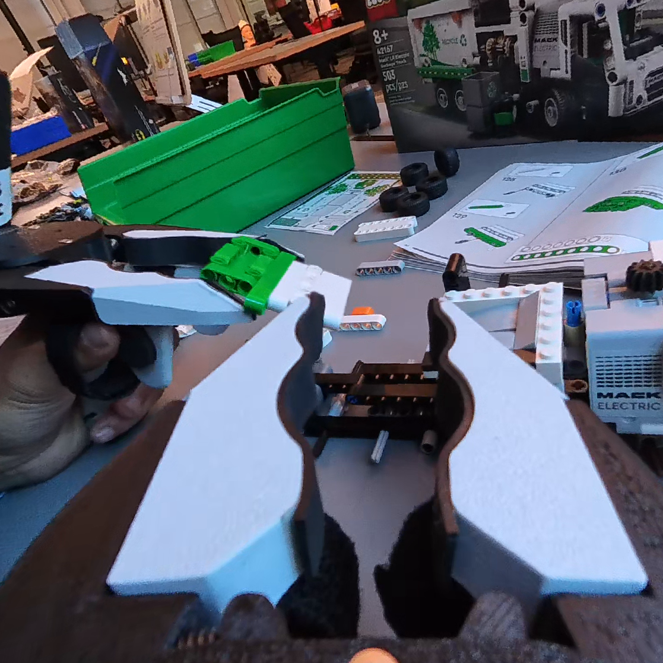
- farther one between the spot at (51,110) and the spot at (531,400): spot at (51,110)
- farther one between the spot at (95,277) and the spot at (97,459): spot at (97,459)
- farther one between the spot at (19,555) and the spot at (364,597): spot at (19,555)
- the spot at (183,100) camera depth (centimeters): 114.8
